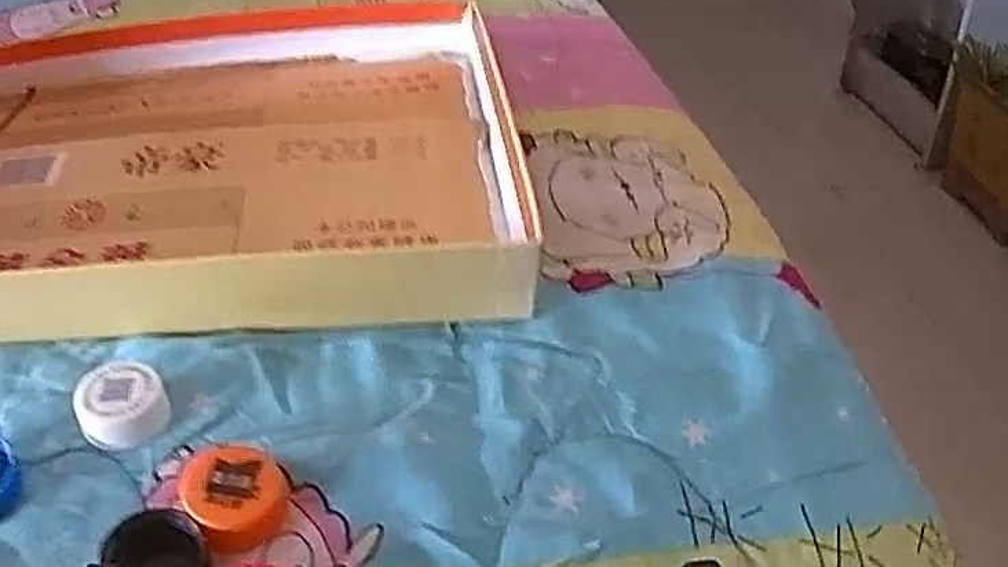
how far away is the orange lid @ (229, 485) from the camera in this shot Roughly 23 cm from the viewpoint.
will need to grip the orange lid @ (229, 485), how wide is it It's about 3 cm across.
